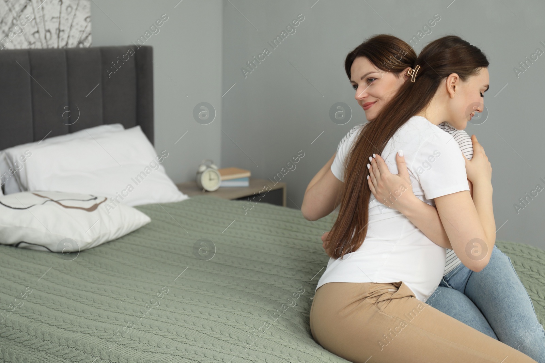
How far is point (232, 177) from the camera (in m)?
3.027
